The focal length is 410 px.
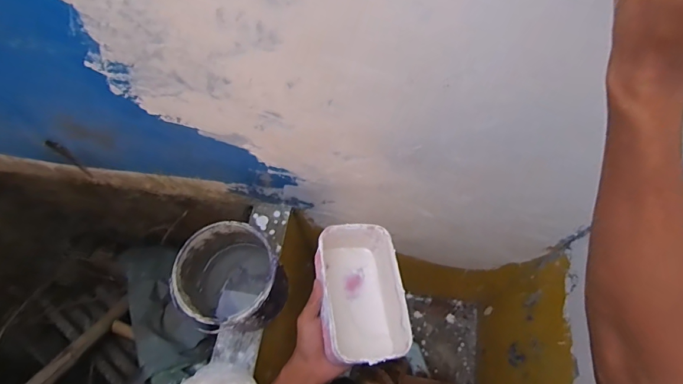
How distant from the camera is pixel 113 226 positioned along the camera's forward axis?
1395 millimetres

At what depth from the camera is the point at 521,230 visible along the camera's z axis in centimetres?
85.0

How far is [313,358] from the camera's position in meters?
0.55

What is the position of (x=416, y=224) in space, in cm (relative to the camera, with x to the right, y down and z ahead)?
(17.5, 7.5, 95.0)

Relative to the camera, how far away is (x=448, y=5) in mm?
402

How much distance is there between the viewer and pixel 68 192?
1.39 metres

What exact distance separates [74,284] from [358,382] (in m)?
1.06

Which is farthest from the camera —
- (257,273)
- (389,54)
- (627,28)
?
(257,273)

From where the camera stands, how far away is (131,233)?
55.87 inches

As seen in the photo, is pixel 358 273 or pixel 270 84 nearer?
pixel 270 84

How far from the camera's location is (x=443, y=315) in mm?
1570

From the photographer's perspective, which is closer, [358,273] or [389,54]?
[389,54]

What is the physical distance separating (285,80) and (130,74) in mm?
241

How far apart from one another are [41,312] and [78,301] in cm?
13.5

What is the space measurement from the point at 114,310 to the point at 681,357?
143.4 cm

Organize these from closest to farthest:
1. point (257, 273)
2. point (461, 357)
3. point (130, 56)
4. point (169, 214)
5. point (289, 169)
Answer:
point (130, 56), point (289, 169), point (257, 273), point (169, 214), point (461, 357)

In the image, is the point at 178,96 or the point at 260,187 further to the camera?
the point at 260,187

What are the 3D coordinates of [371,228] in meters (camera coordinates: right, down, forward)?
(0.046, 0.055, 0.613)

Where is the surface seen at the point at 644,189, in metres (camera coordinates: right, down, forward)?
(0.208, -0.001, 0.280)

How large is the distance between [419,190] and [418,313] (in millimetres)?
905

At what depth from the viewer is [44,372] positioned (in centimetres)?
104.1

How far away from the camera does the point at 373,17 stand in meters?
0.44

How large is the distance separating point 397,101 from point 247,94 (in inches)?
8.77
